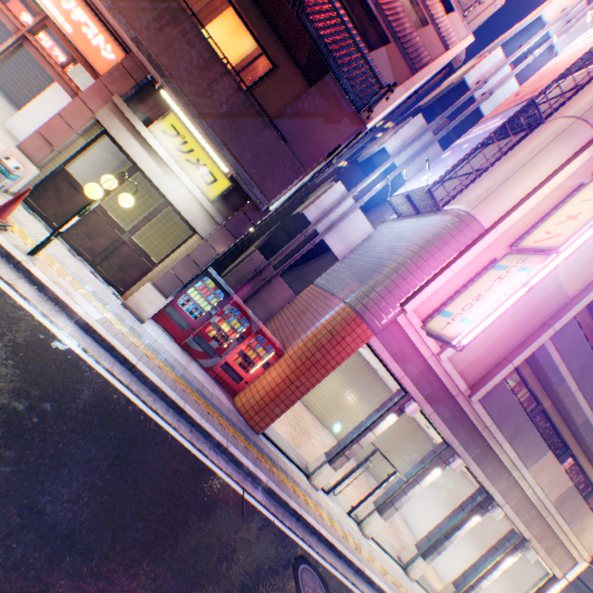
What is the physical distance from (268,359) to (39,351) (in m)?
5.50

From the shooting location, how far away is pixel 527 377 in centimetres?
1165

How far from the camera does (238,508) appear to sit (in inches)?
233

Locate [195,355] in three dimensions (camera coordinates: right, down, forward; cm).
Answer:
(-293, 170, 856)

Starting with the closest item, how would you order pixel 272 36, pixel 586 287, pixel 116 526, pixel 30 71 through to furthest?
pixel 116 526, pixel 272 36, pixel 586 287, pixel 30 71

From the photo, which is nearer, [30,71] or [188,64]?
[188,64]

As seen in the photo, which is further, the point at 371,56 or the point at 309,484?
the point at 309,484

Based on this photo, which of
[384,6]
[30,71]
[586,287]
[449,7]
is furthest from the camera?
[449,7]

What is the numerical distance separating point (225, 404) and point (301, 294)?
615 cm

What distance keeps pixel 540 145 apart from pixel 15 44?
46.2 ft

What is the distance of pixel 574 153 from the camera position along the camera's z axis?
8.91 m

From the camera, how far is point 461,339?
7402 mm

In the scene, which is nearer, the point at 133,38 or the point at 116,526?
the point at 116,526

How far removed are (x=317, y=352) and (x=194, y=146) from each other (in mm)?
6263

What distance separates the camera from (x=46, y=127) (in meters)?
6.54

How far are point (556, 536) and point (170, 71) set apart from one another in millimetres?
20020

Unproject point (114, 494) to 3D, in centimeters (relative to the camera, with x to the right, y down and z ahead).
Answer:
(-244, 265, 398)

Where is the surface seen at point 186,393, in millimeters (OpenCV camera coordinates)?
(-2581, 2276, 6969)

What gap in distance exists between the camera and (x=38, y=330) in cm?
489

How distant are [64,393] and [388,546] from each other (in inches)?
509

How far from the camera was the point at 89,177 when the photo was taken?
28.7 ft

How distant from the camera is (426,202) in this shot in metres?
10.3

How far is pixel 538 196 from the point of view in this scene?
862 centimetres
